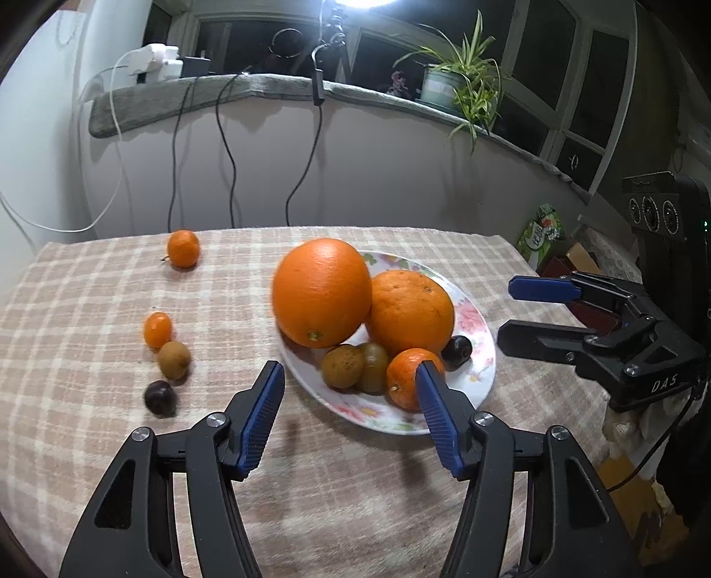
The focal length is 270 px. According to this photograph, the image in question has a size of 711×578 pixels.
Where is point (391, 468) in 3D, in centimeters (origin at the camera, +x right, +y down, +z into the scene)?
(2.6, 11.1, 14.7)

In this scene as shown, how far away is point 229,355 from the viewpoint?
0.189 metres

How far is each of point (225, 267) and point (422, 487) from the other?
25.9cm

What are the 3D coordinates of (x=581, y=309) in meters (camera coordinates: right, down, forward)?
(0.715, 0.045, 0.618)

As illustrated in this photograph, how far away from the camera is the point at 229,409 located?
0.082m

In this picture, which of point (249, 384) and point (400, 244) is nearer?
point (249, 384)

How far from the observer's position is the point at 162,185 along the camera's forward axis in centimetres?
38.2

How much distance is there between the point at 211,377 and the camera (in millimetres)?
171

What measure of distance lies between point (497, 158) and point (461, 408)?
27.02 inches

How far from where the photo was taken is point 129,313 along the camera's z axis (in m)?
0.185

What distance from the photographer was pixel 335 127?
0.422 meters

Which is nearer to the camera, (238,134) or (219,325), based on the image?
(219,325)

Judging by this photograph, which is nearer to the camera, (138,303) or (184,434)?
(184,434)

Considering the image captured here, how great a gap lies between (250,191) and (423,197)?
0.374m

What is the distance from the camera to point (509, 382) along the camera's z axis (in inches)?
8.51

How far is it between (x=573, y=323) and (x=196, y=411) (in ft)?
1.559

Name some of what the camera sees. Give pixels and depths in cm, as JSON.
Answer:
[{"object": "cloth", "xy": [365, 503], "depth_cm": 12.8}, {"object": "tan fruit", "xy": [173, 359], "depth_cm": 15.2}, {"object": "mandarin", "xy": [183, 248], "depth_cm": 22.7}, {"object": "floral plate", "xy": [482, 369], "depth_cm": 18.9}]

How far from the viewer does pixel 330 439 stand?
0.514 feet
